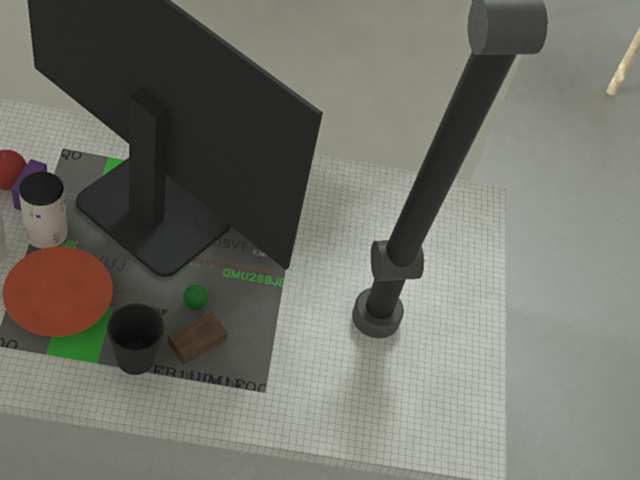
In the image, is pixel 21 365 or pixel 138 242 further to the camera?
pixel 138 242

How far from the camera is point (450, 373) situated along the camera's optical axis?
1632 millimetres

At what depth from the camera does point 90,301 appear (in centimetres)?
160.6

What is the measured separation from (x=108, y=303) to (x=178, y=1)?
2.152ft

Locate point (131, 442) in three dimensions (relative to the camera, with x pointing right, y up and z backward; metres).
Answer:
(-0.410, -0.440, -2.274)

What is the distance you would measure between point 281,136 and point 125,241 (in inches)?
17.32

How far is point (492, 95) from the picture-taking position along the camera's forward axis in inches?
45.93

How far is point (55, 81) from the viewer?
1680 millimetres

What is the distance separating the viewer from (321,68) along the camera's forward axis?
206.1 centimetres

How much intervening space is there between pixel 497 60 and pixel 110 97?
69.8cm

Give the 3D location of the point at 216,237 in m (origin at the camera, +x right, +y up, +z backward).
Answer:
(-0.169, 0.004, -1.707)

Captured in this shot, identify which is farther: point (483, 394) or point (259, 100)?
point (483, 394)

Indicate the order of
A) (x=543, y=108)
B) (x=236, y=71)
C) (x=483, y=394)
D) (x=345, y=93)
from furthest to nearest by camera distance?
(x=543, y=108), (x=345, y=93), (x=483, y=394), (x=236, y=71)

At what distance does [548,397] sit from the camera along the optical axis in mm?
2492

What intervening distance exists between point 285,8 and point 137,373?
30.42 inches

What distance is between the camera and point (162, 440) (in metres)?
2.287

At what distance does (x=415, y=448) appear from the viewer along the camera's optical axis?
5.082 ft
